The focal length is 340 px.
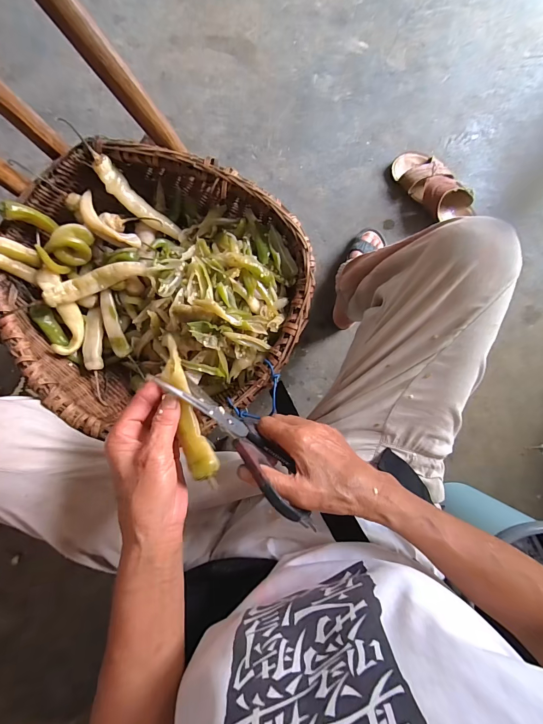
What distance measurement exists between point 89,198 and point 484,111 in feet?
2.875

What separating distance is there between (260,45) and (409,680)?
3.553ft

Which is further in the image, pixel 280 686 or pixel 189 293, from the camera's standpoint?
pixel 189 293

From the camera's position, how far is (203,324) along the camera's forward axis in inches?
15.70

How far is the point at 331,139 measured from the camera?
2.593ft

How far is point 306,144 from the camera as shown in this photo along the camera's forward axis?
0.789 m

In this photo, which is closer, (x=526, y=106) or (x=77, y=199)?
(x=77, y=199)

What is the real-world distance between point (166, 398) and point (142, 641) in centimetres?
19.1

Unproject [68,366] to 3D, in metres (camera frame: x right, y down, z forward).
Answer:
(-0.275, 0.007, 0.460)

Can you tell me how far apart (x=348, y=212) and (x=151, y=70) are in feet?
1.822

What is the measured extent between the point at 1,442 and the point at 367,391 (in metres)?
0.380

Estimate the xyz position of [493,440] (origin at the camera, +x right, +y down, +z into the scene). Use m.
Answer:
(0.580, 0.205, 0.886)

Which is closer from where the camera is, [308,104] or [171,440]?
[171,440]

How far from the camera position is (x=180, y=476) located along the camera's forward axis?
12.64 inches

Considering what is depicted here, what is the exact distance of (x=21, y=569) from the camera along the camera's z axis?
32.14 inches

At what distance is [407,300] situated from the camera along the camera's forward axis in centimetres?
37.7

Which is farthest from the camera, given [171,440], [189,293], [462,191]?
[462,191]

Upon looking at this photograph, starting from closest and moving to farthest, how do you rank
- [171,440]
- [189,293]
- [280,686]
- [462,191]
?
1. [280,686]
2. [171,440]
3. [189,293]
4. [462,191]

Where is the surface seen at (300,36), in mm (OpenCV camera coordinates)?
(66, -746, 778)

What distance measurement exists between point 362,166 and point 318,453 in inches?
29.30

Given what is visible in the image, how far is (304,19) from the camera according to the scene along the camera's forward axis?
0.774 meters

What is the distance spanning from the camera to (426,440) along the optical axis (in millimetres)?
420

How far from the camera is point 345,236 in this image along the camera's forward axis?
802mm
